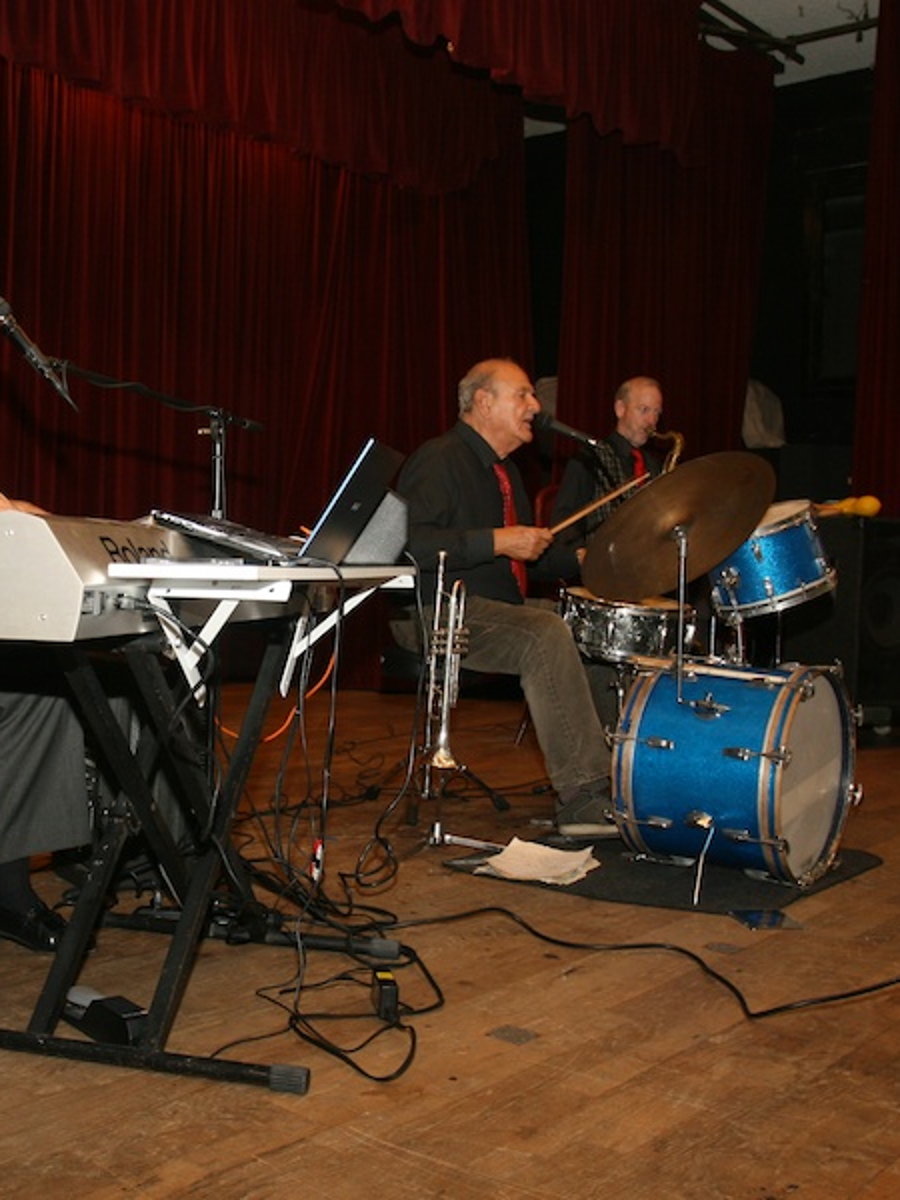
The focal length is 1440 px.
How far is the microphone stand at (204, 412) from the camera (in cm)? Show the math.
Edge pixels: (51, 362), (228, 438)
Actual size parallel to the image plane ≈ 33.6 cm
Size in pixels = √((228 - 51)² + (438 - 362)²) = 193 px
Distance from the camera = focal length · actual size / size in pixels = 1440 · 33.6 / 193 = 250.7 cm
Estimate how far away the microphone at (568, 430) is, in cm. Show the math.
Edge pixels: (532, 419), (598, 440)
Actual size parallel to the image plane ≈ 19.2 cm
Size in pixels = √((598 - 532)² + (440 - 419)²) = 69 px
Distance from the camera = focal length · actual size / size in pixels = 1440 · 19.2 / 69 = 400.7 cm
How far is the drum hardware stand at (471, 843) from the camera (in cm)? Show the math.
Edge pixels: (428, 835), (507, 846)
Actual size parallel to the image plane ≈ 20.2 cm
Size in pixels = √((507 - 428)² + (846 - 835)²) = 80 px
Distance from the camera = focal length · actual size / size in pixels = 1440 · 20.2 / 80 = 363.6 cm
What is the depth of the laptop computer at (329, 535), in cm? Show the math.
Edge pixels: (168, 529), (397, 452)
Actual size parallel to the image plane ≈ 37.3 cm
Size in pixels = √((397 - 168)² + (529 - 452)²) = 242 px
Distance from the camera = focal length · actual size / size in pixels = 1440 · 37.3 / 242 = 222.0 cm
